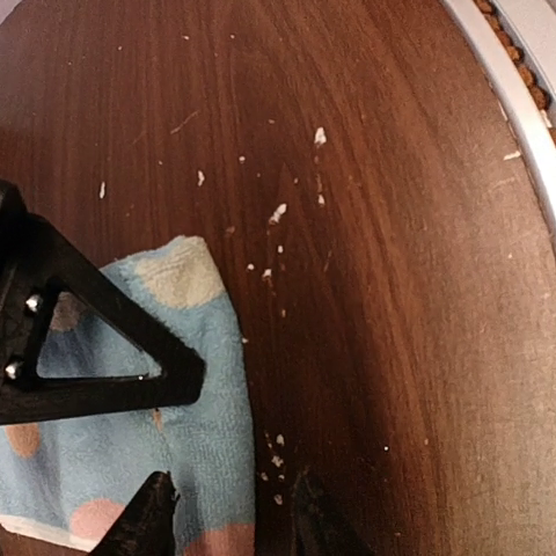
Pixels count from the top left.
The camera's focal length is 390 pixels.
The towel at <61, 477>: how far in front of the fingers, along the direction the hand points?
~47 millimetres
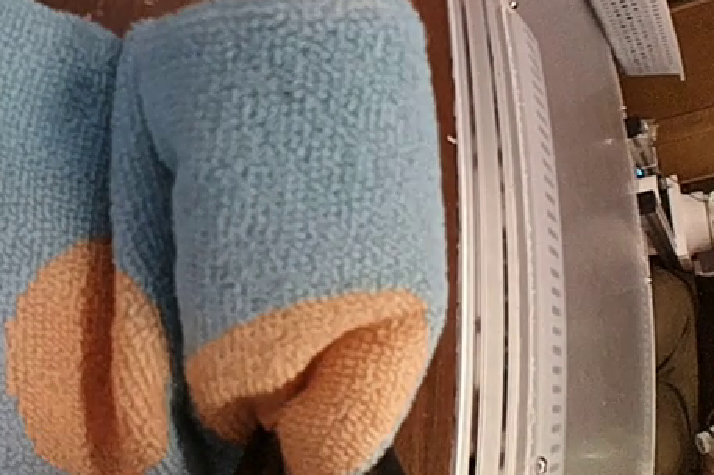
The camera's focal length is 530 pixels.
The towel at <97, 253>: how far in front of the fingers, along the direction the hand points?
~6 millimetres
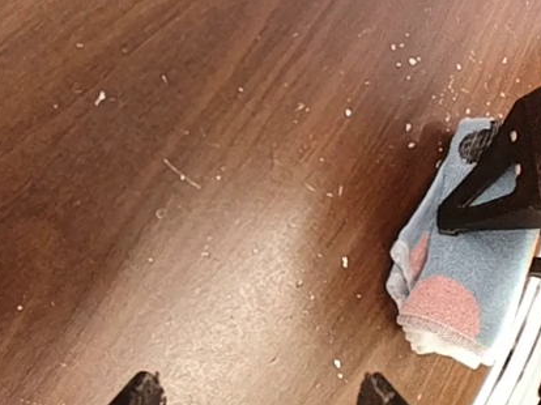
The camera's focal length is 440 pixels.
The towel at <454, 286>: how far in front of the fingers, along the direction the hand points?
~90 millimetres
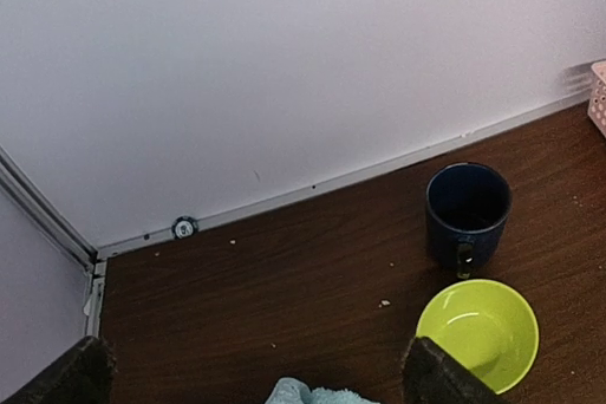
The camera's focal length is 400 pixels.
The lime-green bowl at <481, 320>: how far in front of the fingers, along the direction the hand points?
~167 millimetres
